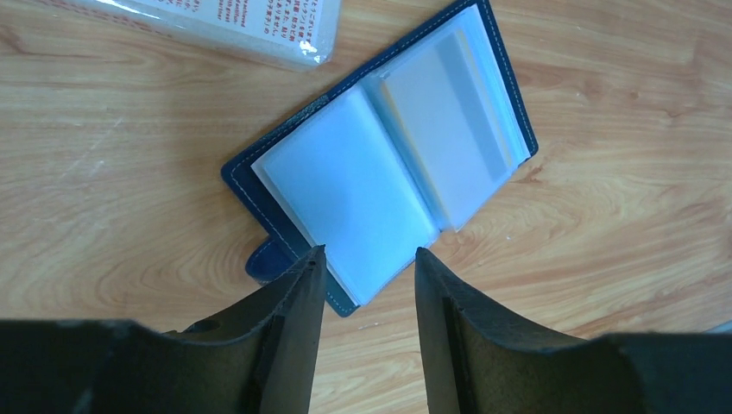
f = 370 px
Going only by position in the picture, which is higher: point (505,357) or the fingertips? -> The fingertips
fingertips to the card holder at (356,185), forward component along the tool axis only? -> About 0.041m
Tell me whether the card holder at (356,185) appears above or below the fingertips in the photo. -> Above
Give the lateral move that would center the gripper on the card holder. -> Left by 0.006m
